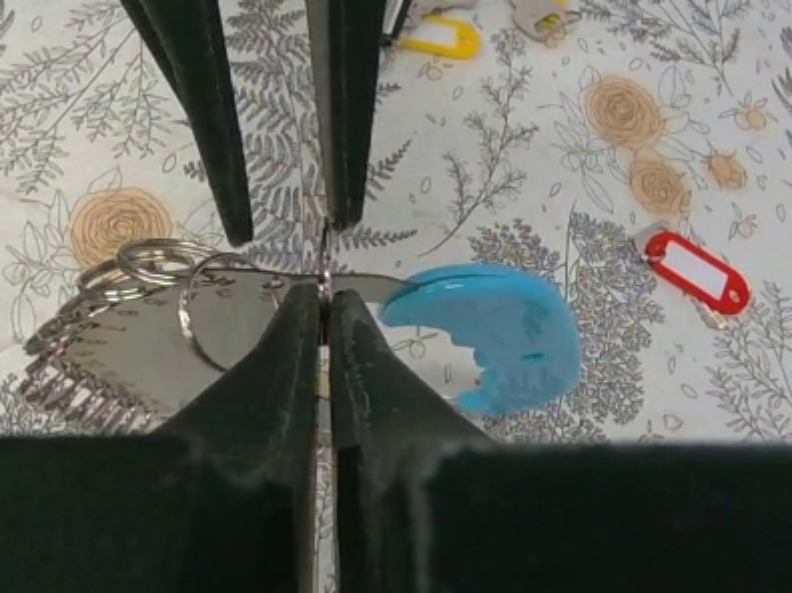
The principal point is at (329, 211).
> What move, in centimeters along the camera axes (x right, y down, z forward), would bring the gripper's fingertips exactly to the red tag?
15.6, 0.6, 18.8
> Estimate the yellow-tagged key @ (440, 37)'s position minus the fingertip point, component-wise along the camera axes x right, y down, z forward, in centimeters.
5.3, -10.1, 22.1
